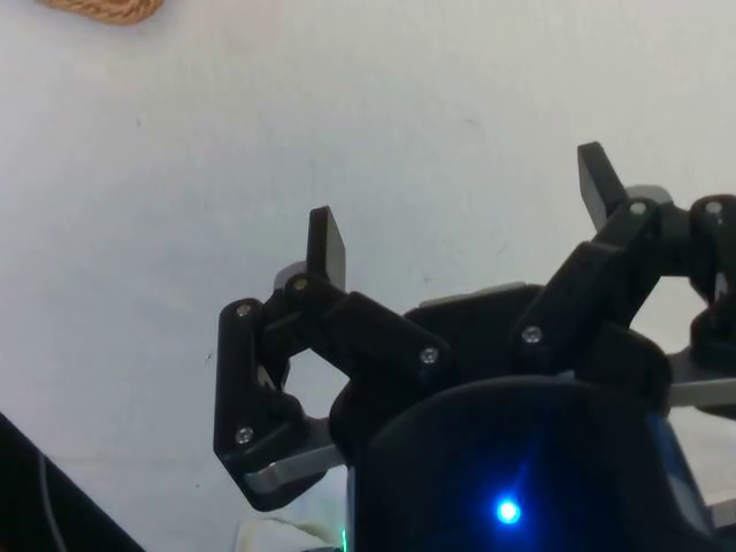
[request] Of the white cloth located at (231, 138) and point (309, 380), which has the smaller depth?
[reply] the white cloth located at (231, 138)
[request] In this picture, how far from the camera is point (391, 211)?
[reply] 60.6 centimetres
[request] distance from point (391, 211) to the white cloth located at (231, 138)?
[reply] 14.7 centimetres
[request] Point (401, 116) is how far from the camera?
[reply] 55.2 centimetres
[request] Would you say point (167, 408) or point (20, 94) is farther from the camera?
[reply] point (167, 408)
[request] Tell me how far into the scene point (360, 245) sits, measured from the camera.
[reply] 62.7 centimetres
[request] Any idea how far point (401, 116) is from point (167, 408)?
[reply] 40.2 centimetres
[request] Camera distance of point (567, 198)?
[reply] 61.2 centimetres
